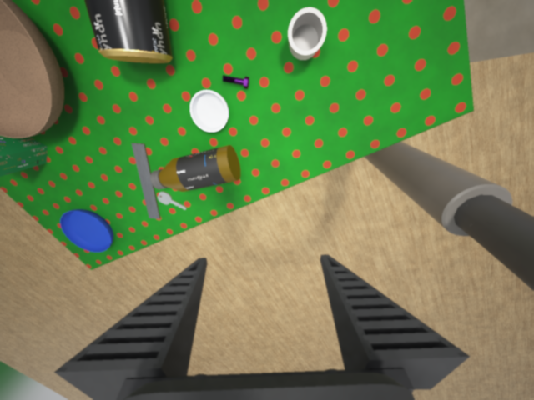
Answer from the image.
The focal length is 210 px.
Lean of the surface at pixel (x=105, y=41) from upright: 76°
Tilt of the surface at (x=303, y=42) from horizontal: 0°
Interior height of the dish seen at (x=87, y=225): 0.013 m
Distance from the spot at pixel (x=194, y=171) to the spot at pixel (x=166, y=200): 0.122 m
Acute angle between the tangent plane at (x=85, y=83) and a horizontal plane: 0°
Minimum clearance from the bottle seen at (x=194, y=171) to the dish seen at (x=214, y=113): 0.022 m
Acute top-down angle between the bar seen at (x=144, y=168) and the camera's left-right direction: 87°
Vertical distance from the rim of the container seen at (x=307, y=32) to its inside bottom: 0.040 m
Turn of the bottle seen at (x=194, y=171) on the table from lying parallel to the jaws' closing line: 14°
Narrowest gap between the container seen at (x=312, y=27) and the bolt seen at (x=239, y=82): 0.059 m
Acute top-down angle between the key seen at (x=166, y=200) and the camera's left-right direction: 30°
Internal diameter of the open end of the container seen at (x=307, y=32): 0.031 m
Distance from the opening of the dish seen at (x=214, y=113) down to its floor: 0.012 m
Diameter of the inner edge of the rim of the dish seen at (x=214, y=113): 0.048 m
